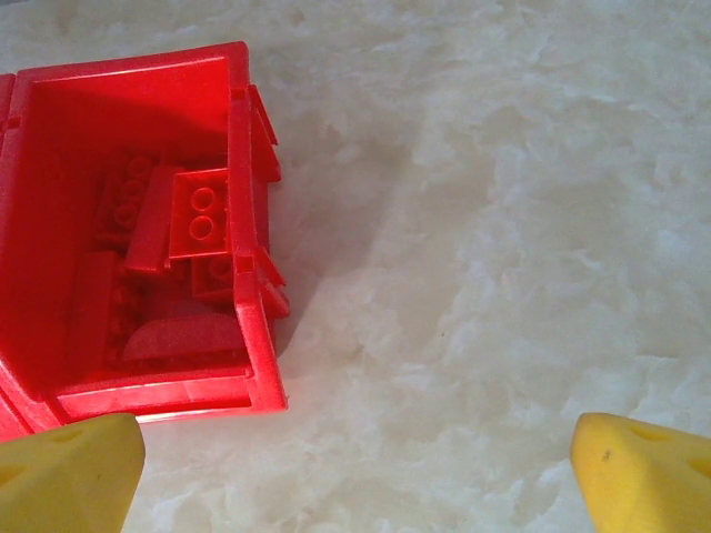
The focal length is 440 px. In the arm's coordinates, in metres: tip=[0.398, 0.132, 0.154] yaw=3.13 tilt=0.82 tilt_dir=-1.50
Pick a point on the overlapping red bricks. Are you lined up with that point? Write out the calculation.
Overlapping red bricks: pixel (201, 217)
Going straight down, the gripper lands at: (381, 437)
Gap right in the image ≈ -0.087 m
Gap up in the image ≈ 0.106 m
Image right, in the arm's axes = (cos(yaw), sin(yaw)) = (cos(3.13), sin(3.13)) = (-1.000, 0.012)
Image up, in the arm's axes = (-sin(yaw), cos(yaw)) = (-0.012, -1.000)
Move = gap right * image right + gap up * image up = -0.087 * (-1.000, 0.012) + 0.106 * (-0.012, -1.000) = (0.086, -0.107) m
Target = tip + move = (0.398, 0.132) + (0.086, -0.107) = (0.484, 0.025) m
Distance to move = sqrt(0.086^2 + (-0.107)^2) = 0.137 m
Lined up (within 0.02 m)? 0.137 >= 0.02, so no
